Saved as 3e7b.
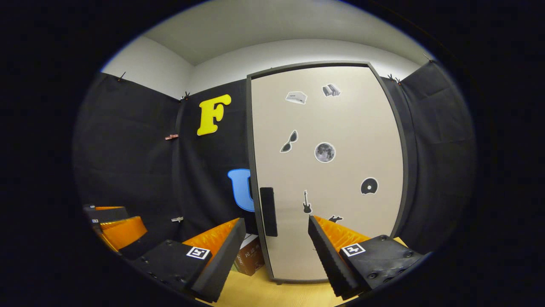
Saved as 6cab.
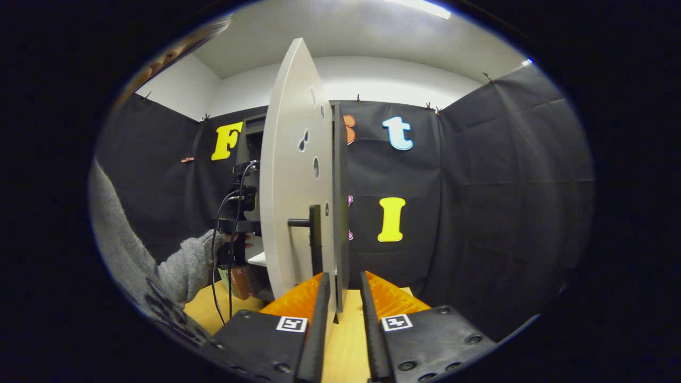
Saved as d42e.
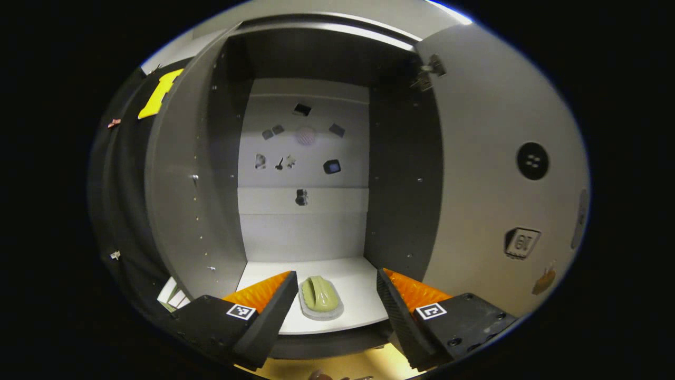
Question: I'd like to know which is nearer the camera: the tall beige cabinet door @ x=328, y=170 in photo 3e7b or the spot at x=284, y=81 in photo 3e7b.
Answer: The tall beige cabinet door @ x=328, y=170 in photo 3e7b

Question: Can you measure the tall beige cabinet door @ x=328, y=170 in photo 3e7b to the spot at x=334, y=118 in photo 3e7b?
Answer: About 124 mm

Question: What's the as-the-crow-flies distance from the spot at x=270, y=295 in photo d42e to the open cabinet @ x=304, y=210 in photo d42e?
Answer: About 354 mm

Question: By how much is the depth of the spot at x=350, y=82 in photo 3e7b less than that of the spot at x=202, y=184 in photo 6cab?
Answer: 568 mm

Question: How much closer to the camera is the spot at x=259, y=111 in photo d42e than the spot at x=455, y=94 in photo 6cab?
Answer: 559 mm

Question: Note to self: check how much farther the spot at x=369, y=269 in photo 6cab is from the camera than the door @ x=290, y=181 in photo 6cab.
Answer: About 720 mm

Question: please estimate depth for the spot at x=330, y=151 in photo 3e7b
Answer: About 256 mm

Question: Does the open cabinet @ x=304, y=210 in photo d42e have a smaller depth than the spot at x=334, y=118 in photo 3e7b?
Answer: No

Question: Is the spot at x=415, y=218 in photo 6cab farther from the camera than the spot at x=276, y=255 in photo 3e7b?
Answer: Yes

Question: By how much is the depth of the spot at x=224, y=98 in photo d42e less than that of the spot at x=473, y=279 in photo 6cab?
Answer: 330 mm

